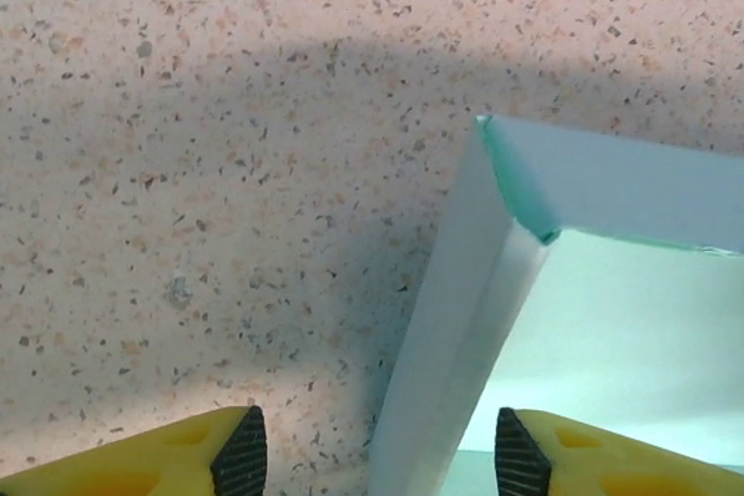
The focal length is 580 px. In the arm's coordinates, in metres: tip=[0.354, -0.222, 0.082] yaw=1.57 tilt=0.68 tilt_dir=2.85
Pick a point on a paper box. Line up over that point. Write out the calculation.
Paper box: pixel (647, 293)
Where the gripper would land: (325, 390)
Gap right in the image ~ 0.075 m
Gap up in the image ~ 0.026 m
Image right, in the arm's axes = (cos(yaw), sin(yaw)) = (cos(1.57), sin(1.57)) = (0.001, 1.000)
Image up, in the arm's axes = (-sin(yaw), cos(yaw)) = (-1.000, 0.001)
Move = gap right * image right + gap up * image up = 0.075 * (0.001, 1.000) + 0.026 * (-1.000, 0.001) = (-0.026, 0.075) m
Goal = tip + move = (0.354, -0.222) + (-0.026, 0.075) = (0.328, -0.147) m
Distance to move = sqrt((-0.026)**2 + 0.075**2) = 0.079 m
Lined up already (within 0.02 m)? 0.079 >= 0.02, so no
